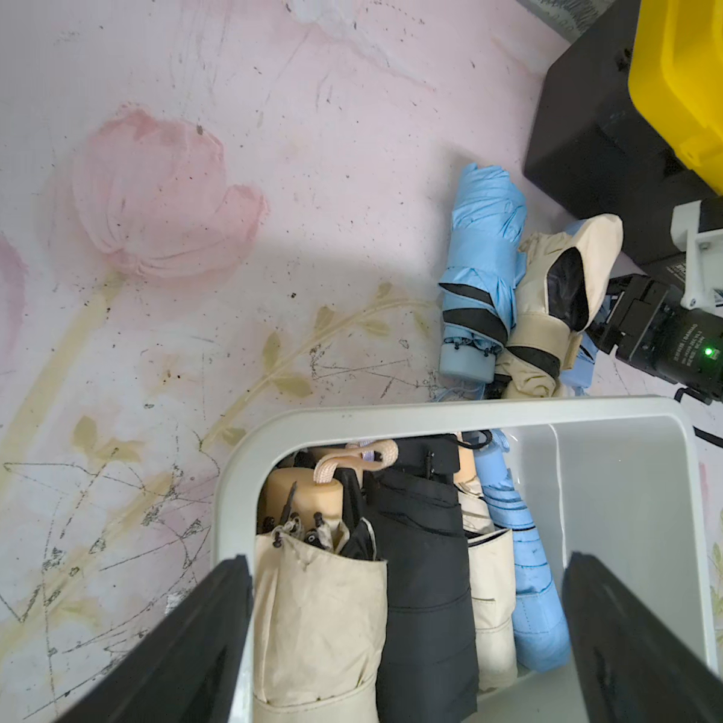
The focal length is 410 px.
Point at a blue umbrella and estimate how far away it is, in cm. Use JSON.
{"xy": [486, 262], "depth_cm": 33.0}
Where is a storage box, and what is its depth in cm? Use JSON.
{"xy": [603, 458], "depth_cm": 31.5}
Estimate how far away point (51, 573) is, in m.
0.224
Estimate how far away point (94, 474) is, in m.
0.237
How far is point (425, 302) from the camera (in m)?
0.357
